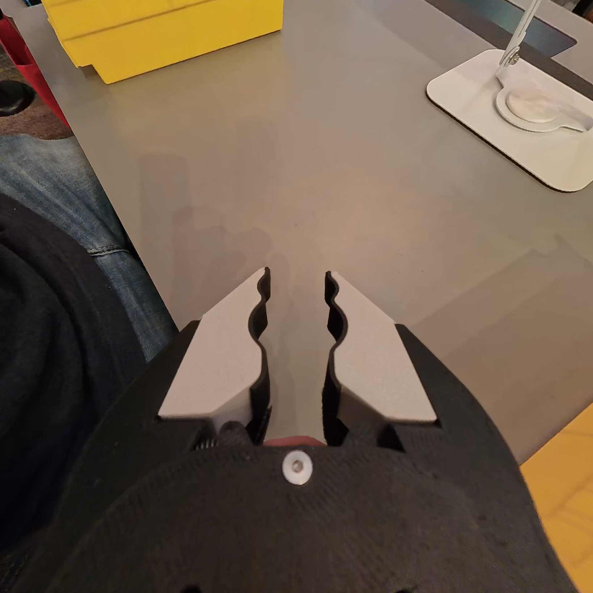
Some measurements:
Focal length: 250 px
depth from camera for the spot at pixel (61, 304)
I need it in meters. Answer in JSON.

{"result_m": 0.215}

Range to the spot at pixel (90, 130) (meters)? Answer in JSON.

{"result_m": 0.299}

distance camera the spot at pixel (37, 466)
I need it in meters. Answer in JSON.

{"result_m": 0.167}

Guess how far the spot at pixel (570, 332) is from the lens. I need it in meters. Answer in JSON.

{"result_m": 0.224}

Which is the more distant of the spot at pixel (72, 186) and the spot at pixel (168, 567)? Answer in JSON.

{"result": "spot at pixel (72, 186)"}

